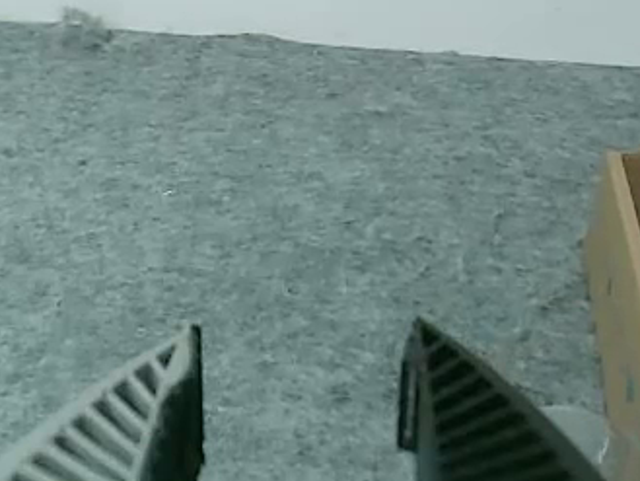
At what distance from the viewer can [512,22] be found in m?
0.475

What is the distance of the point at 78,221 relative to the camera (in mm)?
375

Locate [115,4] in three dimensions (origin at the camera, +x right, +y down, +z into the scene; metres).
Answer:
(-0.117, -0.135, 0.494)

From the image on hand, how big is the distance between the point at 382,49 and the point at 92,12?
0.553ft

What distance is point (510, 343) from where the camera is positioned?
1.068 feet

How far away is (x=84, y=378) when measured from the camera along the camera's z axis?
1.015 feet

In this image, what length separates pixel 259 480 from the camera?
0.280 m

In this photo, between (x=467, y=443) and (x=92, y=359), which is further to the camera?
(x=92, y=359)

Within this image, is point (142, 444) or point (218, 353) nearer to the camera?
point (142, 444)

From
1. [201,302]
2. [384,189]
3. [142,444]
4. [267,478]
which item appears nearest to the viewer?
[142,444]

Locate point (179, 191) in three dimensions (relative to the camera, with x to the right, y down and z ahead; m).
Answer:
(-0.063, -0.022, 0.389)

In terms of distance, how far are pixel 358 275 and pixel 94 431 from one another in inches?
9.94

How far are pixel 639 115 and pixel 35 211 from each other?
11.67 inches

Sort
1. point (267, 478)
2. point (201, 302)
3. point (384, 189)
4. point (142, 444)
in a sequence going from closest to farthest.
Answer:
1. point (142, 444)
2. point (267, 478)
3. point (201, 302)
4. point (384, 189)

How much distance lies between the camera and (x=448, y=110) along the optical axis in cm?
44.7

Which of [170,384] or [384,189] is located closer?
[170,384]

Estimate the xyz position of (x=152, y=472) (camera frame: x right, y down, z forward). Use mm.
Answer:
(-18, 25, 97)

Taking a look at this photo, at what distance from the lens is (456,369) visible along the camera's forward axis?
118 millimetres

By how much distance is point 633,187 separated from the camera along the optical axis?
0.335 m

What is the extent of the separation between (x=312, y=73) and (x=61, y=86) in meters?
0.133

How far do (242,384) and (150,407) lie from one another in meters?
0.204

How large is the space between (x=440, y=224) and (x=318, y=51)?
0.521ft

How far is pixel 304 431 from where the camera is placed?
0.294 m
